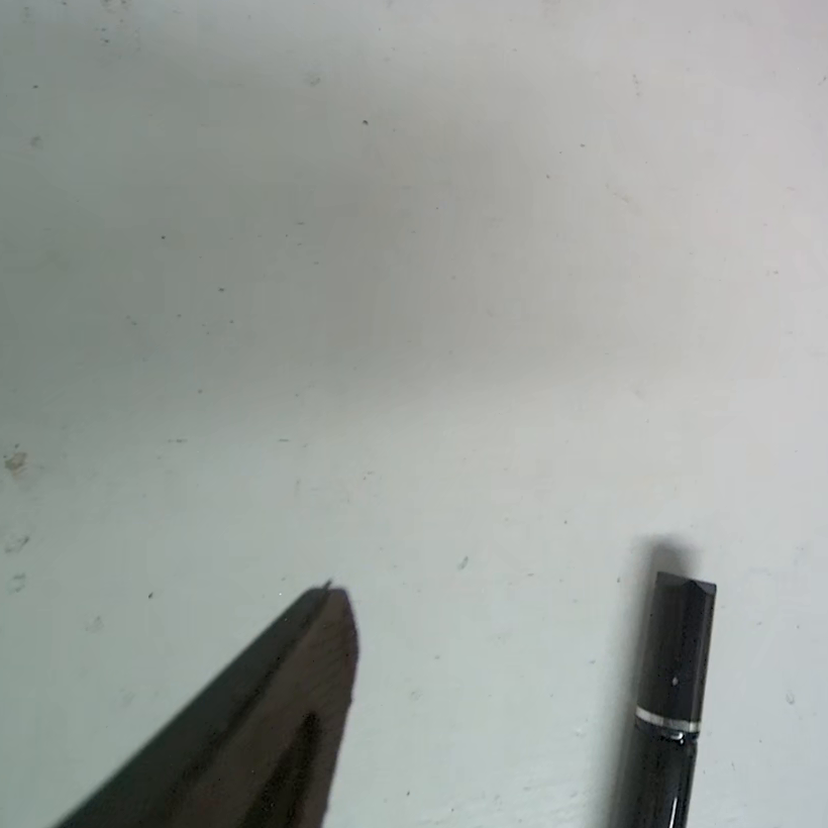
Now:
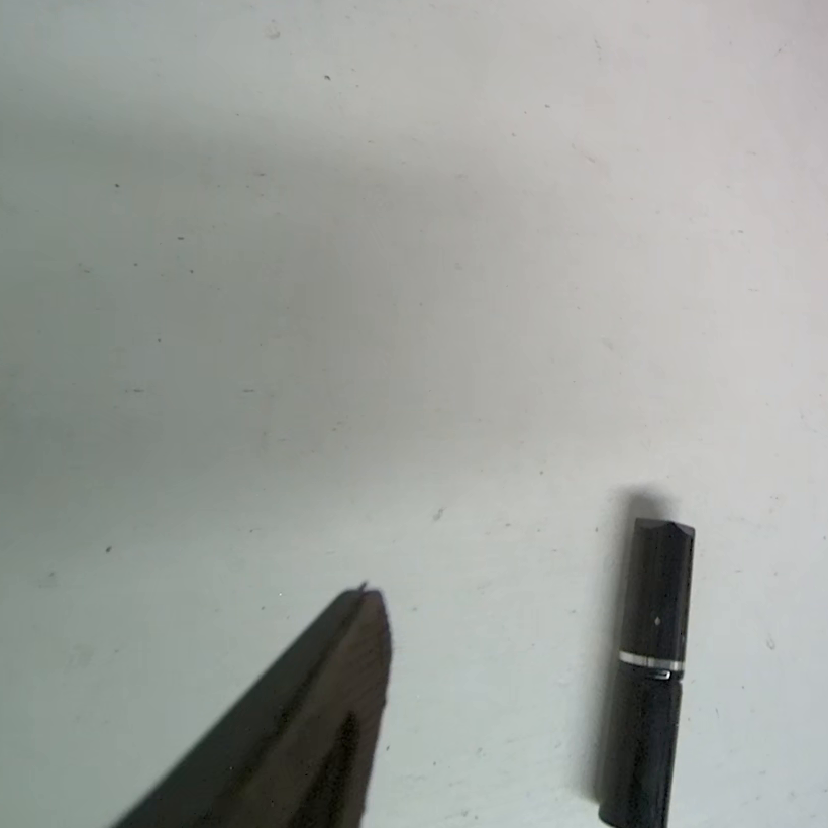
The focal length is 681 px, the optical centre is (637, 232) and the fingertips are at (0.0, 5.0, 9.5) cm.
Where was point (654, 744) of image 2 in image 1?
[667, 803]
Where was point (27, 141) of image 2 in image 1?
[79, 196]
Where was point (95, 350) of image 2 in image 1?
[140, 402]
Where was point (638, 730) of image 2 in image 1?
[652, 787]
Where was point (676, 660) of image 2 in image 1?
[691, 721]
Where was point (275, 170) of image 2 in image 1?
[312, 219]
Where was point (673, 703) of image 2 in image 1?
[687, 763]
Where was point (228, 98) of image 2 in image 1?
[269, 147]
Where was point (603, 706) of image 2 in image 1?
[619, 757]
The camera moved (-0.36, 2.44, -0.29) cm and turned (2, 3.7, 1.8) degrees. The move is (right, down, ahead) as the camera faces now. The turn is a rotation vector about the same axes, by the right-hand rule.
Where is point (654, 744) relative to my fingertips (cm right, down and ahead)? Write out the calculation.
Same point in image 1: (667, 803)
Lens distortion: small
With the camera's turn undone = (667, 803) rotated by (-2, -3.7, -1.8) degrees = (642, 843)
Shift in y = 843 - 744 = 99 px
Pixels from centre = 843 - 232 = 611 px
Depth = (focal length * move down - pixels from centre * move ahead) / shift = (681 * 2.44 - 611 * (-0.29)) / 99 = (1661.64 - (-177.19)) / 99 = 1838.83 / 99 = 18.6 cm
Right of the camera ≈ 0.5 cm
Down from the camera ≈ 13.1 cm
From the fingertips = (right, down, depth) - fingertips = (0.5, 13.1, 18.6) - (0.0, 5.0, 9.5) = (0.5, 8.1, 9.1) cm
Between the fingers? no
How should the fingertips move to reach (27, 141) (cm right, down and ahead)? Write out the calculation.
Same point in image 1: (79, 196)
Lens distortion: small
With the camera's turn undone = (79, 196) rotated by (-2, -3.7, -1.8) degrees = (1, 238)
Shift in y = 238 - 141 = 97 px
Pixels from centre = 238 - 232 = 6 px
Depth = (focal length * move down - pixels from centre * move ahead) / shift = (681 * 2.44 - 6 * (-0.29)) / 97 = (1661.64 - (-1.74)) / 97 = 1663.38 / 97 = 17.1 cm
Right of the camera ≈ -15.3 cm
Down from the camera ≈ -2.1 cm
From the fingertips = (right, down, depth) - fingertips = (-15.3, -2.1, 17.1) - (0.0, 5.0, 9.5) = (-15.3, -7.1, 7.6) cm
Between the fingers? no
